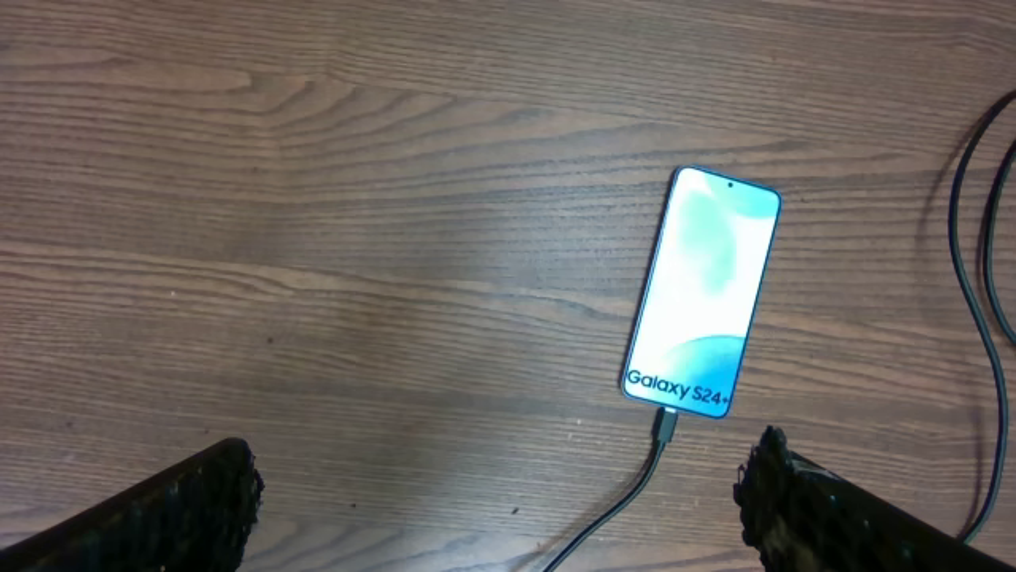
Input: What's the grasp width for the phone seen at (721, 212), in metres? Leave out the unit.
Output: 0.074
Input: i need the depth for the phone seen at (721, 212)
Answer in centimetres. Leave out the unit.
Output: 34.0
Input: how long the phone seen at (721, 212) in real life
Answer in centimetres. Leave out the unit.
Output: 15.5
